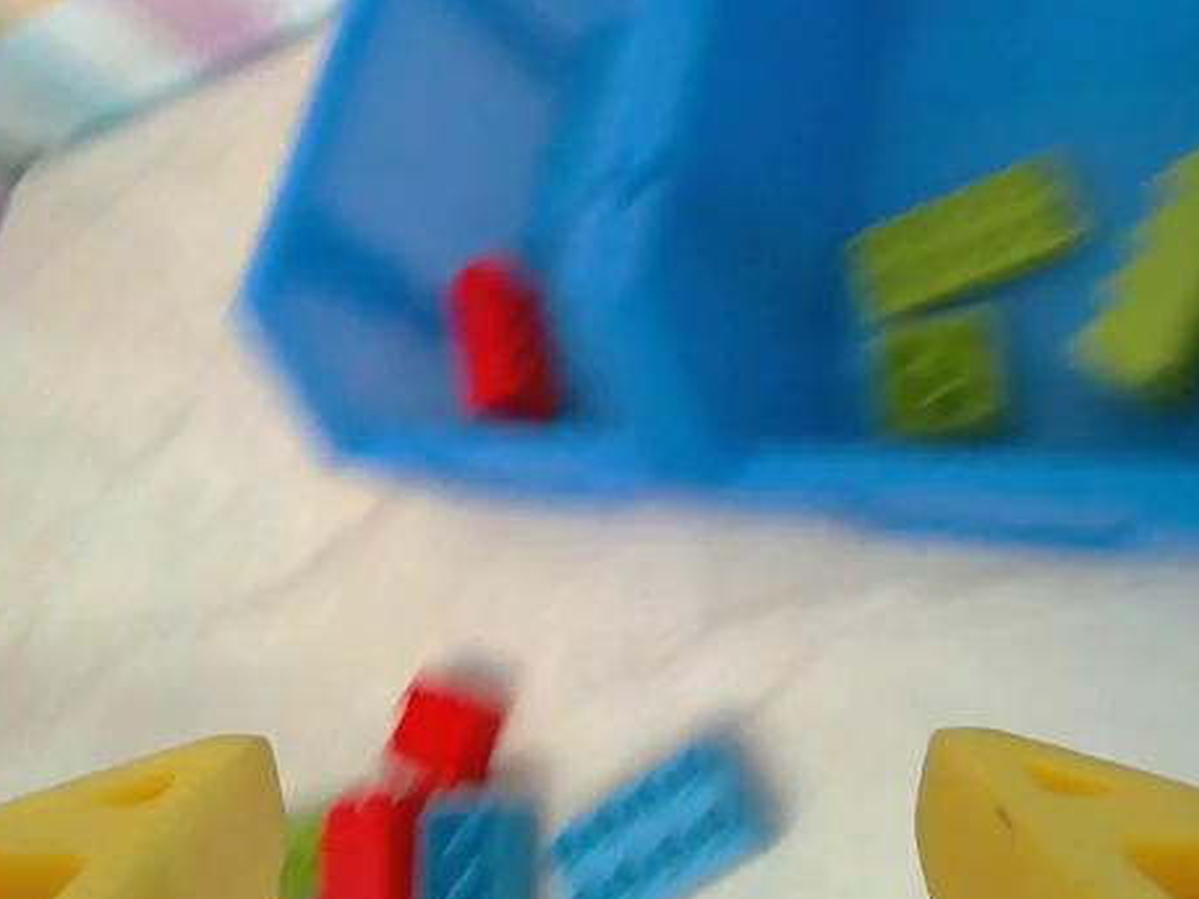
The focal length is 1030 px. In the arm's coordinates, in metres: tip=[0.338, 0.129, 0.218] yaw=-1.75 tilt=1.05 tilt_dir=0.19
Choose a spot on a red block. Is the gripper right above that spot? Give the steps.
Red block: at (445, 735)
Going straight down, the gripper lands at: (1053, 871)
Offset right in the picture ≈ -0.181 m
Offset up in the picture ≈ 0.049 m
Picture right, in the arm's axes = (cos(yaw), sin(yaw)) = (cos(-1.75), sin(-1.75)) = (-0.178, -0.984)
Picture up, in the arm's axes = (-sin(yaw), cos(yaw)) = (0.984, -0.178)
Move = offset right · picture right + offset up · picture up = -0.181 · (-0.178, -0.984) + 0.049 · (0.984, -0.178) = (0.080, 0.169) m
New position = tip + move = (0.338, 0.129) + (0.080, 0.169) = (0.418, 0.298) m
Length of the move = √(0.080² + 0.169²) = 0.187 m
Lined up (within 0.02 m)? 0.187 ≥ 0.02, so no
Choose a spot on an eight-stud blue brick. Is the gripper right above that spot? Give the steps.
Eight-stud blue brick: at (688, 819)
Going straight down, the gripper lands at: (1053, 871)
Offset right in the picture ≈ -0.091 m
Offset up in the picture ≈ 0.017 m
Picture right, in the arm's axes = (cos(yaw), sin(yaw)) = (cos(-1.75), sin(-1.75)) = (-0.178, -0.984)
Picture up, in the arm's axes = (-sin(yaw), cos(yaw)) = (0.984, -0.178)
Move = offset right · picture right + offset up · picture up = -0.091 · (-0.178, -0.984) + 0.017 · (0.984, -0.178) = (0.033, 0.087) m
New position = tip + move = (0.338, 0.129) + (0.033, 0.087) = (0.371, 0.216) m
Length of the move = √(0.033² + 0.087²) = 0.093 m
Lined up (within 0.02 m)? 0.093 ≥ 0.02, so no
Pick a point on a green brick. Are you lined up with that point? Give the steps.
Green brick: at (1001, 226)
Going straight down, the gripper lands at: (1053, 871)
Offset right in the picture ≈ 0.025 m (as if seen from straight overhead; perspective puts the point's pixel left of the landing spot)
Offset up in the picture ≈ 0.174 m
Picture right, in the arm's axes = (cos(yaw), sin(yaw)) = (cos(-1.75), sin(-1.75)) = (-0.178, -0.984)
Picture up, in the arm's axes = (-sin(yaw), cos(yaw)) = (0.984, -0.178)
Move = offset right · picture right + offset up · picture up = 0.025 · (-0.178, -0.984) + 0.174 · (0.984, -0.178) = (0.167, -0.056) m
New position = tip + move = (0.338, 0.129) + (0.167, -0.056) = (0.505, 0.073) m
Length of the move = √(0.167² + (-0.056)²) = 0.176 m
Lined up (within 0.02 m)? 0.176 ≥ 0.02, so no
